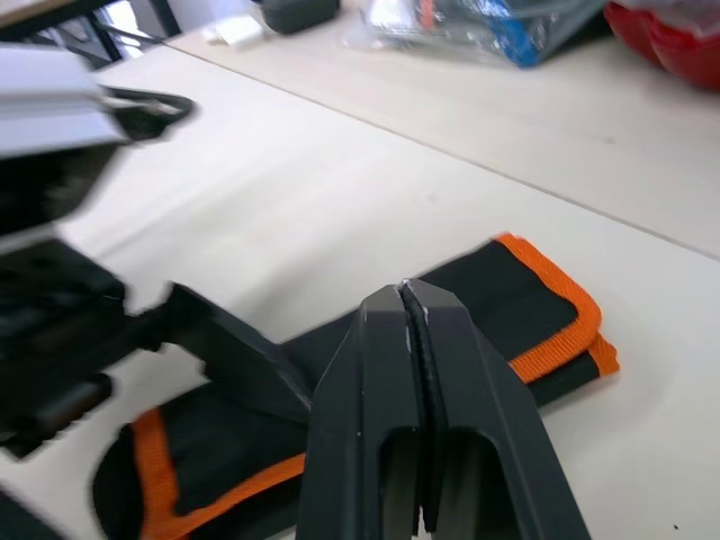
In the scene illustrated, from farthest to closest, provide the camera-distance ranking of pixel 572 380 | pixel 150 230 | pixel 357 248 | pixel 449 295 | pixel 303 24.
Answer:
pixel 303 24, pixel 150 230, pixel 357 248, pixel 572 380, pixel 449 295

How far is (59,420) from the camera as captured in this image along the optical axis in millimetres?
132

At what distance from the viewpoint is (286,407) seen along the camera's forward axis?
15.3 cm

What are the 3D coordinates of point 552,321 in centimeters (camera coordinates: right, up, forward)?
(7.1, -2.1, 16.1)

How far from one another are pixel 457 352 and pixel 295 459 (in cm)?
9.9

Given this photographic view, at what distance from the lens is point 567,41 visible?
351mm

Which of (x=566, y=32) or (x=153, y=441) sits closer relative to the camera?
(x=153, y=441)

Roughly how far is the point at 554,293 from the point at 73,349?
16.7 centimetres

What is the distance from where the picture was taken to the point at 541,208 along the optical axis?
0.226m

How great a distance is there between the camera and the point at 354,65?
16.58 inches

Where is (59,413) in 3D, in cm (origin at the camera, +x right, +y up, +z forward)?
(-9.1, -4.5, 13.2)

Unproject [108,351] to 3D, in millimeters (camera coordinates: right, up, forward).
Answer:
(-81, -28, 140)

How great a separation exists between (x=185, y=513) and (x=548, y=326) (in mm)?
140

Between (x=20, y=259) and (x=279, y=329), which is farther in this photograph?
(x=279, y=329)

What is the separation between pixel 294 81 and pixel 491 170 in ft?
0.820

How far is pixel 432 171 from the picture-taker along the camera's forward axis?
0.272 meters

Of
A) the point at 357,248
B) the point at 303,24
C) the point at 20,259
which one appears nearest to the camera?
the point at 20,259

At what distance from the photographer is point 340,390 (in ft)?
0.210

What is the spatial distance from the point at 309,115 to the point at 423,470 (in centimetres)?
34.7

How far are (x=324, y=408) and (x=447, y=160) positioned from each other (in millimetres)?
239

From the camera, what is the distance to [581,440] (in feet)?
0.469

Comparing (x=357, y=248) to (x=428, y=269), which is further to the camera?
(x=357, y=248)

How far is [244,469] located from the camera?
0.147 metres
